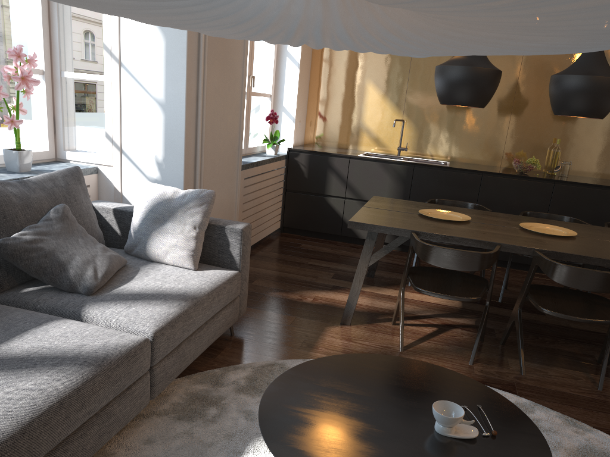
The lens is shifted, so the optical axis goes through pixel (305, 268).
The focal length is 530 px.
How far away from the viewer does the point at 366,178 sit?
518 cm

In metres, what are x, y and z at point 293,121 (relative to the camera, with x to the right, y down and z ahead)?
(-0.11, -1.52, 5.45)

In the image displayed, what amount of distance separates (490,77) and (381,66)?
2.55 meters

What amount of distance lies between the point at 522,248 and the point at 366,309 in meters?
1.15

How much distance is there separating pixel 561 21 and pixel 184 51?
2.97 meters

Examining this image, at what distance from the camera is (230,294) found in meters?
2.84

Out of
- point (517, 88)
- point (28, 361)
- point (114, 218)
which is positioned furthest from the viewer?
point (517, 88)

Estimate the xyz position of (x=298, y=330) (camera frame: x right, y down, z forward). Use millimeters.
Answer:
(-39, 386, 3250)

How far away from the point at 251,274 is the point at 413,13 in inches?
141

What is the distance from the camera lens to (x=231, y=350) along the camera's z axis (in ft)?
9.57

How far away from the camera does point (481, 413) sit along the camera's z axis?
1641 millimetres

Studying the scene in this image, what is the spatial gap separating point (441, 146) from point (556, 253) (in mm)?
2894

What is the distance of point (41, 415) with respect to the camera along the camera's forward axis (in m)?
1.56

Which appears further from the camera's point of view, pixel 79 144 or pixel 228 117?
pixel 79 144

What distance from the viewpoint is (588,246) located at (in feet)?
10.3

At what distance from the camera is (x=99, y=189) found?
354 cm

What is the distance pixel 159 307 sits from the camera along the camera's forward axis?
232 centimetres

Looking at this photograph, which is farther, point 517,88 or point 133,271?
point 517,88

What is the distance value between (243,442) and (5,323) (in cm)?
103

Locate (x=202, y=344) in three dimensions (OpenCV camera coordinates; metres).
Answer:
(-0.50, 0.38, 2.59)

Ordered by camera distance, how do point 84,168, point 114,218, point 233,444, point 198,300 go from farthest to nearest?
point 84,168 > point 114,218 > point 198,300 > point 233,444

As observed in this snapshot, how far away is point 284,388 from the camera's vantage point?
1679 millimetres

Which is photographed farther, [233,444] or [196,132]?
[196,132]
